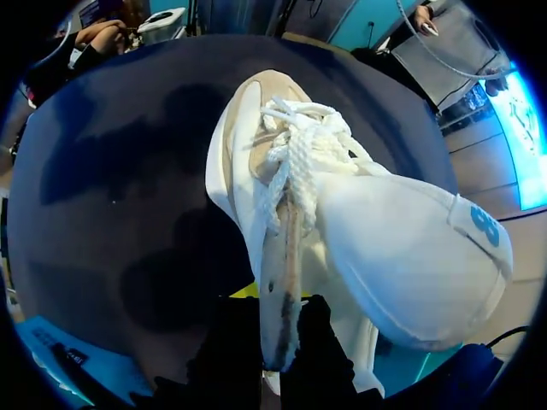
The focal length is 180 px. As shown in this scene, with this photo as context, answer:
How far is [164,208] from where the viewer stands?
0.20 metres

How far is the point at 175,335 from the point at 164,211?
0.557ft

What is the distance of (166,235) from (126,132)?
17.8cm

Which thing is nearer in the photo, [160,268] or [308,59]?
[160,268]

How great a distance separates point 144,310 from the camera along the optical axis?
16.9 centimetres

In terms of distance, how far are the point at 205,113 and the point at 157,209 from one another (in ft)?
0.50

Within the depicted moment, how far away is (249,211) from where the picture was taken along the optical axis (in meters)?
0.10

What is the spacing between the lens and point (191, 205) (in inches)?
8.17

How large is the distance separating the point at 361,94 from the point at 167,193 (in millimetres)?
434

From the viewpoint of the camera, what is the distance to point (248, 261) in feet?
0.70

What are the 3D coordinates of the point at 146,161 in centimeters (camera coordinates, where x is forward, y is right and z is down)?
(19.9, -17.2, -6.7)

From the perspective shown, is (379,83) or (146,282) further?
(379,83)

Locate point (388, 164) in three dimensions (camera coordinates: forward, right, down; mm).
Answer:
(299, 233, -90)

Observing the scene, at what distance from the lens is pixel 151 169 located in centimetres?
20.0

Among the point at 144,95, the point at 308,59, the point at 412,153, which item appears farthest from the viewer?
the point at 412,153

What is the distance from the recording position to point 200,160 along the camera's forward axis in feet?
0.71

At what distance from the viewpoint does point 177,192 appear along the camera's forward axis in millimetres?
205

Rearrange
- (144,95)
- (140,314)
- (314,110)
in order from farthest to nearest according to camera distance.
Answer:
1. (144,95)
2. (140,314)
3. (314,110)

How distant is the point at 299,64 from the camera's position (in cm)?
28.7

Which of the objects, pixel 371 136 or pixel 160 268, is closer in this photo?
pixel 160 268

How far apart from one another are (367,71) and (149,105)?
555mm

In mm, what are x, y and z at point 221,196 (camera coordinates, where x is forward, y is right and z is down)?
(127, -36, -9)

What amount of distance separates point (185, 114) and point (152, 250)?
0.20 metres
